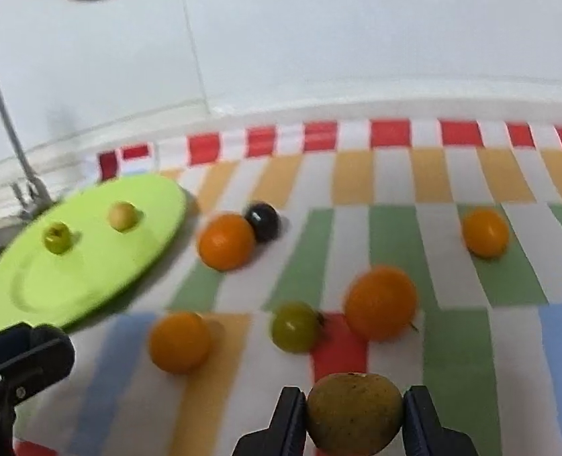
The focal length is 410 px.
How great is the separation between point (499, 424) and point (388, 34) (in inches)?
14.91

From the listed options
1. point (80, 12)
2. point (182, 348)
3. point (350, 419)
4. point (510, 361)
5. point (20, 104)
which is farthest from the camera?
point (20, 104)

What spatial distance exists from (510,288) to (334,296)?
4.35 inches

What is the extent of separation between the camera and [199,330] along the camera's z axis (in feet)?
0.730

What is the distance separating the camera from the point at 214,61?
44.0cm

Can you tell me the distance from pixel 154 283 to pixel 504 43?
0.411 metres

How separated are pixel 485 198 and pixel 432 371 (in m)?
0.178

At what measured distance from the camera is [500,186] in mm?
319

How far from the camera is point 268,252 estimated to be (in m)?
0.301

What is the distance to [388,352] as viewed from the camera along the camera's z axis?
0.679 feet

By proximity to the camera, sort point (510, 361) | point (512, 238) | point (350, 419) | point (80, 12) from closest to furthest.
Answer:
1. point (350, 419)
2. point (510, 361)
3. point (512, 238)
4. point (80, 12)

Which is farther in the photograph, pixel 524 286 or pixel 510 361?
pixel 524 286

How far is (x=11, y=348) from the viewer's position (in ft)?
0.543

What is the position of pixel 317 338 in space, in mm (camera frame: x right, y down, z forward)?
(18, 58, 211)

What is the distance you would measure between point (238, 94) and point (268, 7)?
4.26 inches

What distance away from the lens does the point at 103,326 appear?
10.74 inches

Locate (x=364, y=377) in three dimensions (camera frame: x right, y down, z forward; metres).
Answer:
(0.023, 0.042, 0.108)

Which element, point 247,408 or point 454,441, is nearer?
point 454,441

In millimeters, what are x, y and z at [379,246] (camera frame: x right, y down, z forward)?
(68, 12, 282)

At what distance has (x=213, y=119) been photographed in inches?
18.38

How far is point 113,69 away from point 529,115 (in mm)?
486

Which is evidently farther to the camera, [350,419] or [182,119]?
[182,119]

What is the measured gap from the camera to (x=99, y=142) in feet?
1.674
